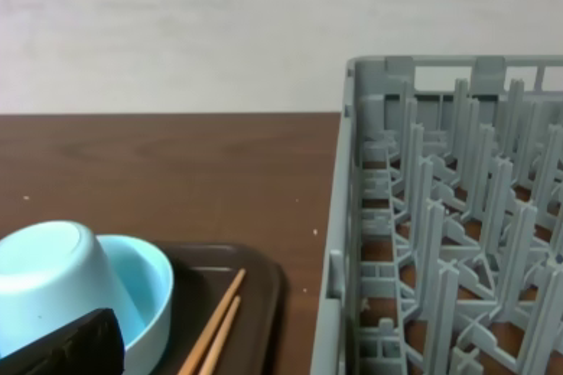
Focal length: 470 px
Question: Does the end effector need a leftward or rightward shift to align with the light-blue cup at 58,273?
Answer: left

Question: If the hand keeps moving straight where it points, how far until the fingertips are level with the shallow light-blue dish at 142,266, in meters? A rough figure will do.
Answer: 0.18 meters

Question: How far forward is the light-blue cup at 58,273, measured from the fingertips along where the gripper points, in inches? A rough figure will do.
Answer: 5 inches

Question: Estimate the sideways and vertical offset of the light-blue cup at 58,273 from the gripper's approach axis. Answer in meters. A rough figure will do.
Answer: left by 0.14 meters and down by 0.07 meters

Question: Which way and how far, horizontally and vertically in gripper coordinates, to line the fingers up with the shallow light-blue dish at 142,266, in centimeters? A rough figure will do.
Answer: left by 13 centimeters and down by 11 centimeters

